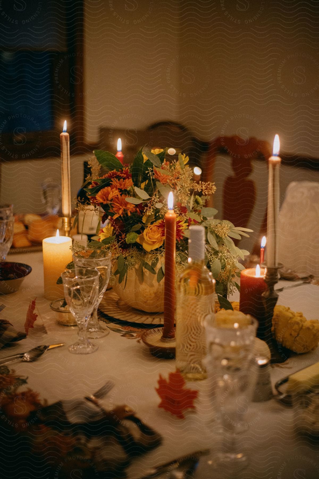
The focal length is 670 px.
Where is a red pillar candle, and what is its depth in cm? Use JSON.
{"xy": [169, 270], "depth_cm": 131.0}
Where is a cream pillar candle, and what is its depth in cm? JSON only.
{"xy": [273, 205], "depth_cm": 120.8}
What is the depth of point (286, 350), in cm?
135.8
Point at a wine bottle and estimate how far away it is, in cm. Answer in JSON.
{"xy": [194, 308], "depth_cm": 122.7}
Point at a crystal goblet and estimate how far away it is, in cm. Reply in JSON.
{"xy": [104, 279], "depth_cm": 144.6}
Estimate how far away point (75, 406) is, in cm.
119.7
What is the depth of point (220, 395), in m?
1.037
